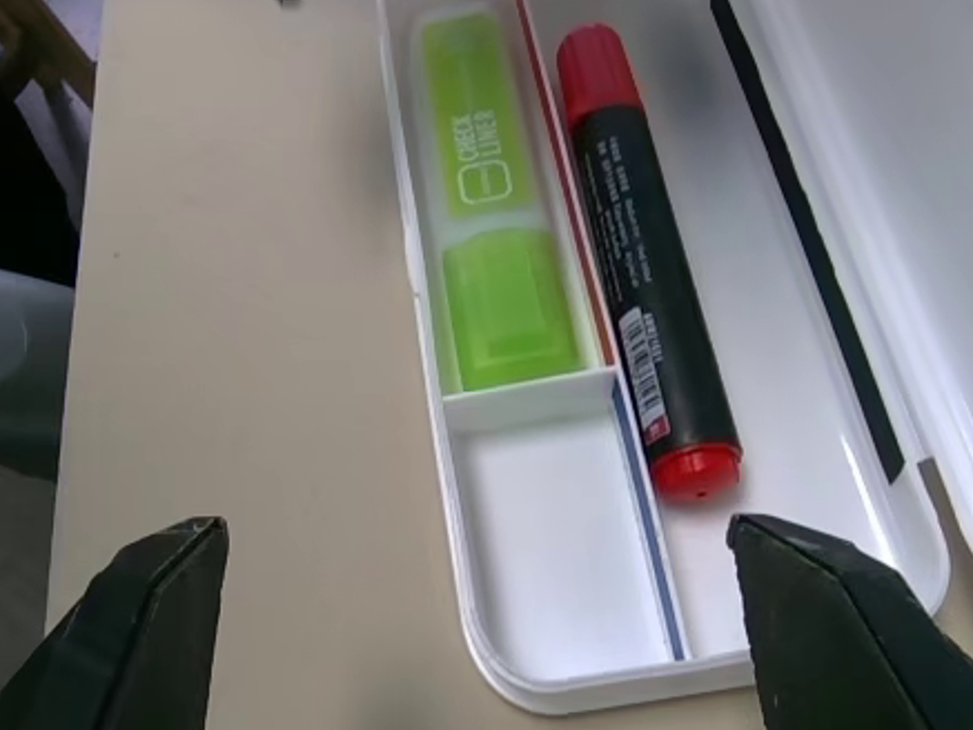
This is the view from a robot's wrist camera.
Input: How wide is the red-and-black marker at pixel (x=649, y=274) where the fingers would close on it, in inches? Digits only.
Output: 0.7
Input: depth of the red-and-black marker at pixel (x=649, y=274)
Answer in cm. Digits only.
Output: 17.9
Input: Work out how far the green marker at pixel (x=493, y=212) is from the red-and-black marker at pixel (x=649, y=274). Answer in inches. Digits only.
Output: 1.5
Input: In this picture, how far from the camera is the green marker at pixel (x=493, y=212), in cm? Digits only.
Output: 19.4
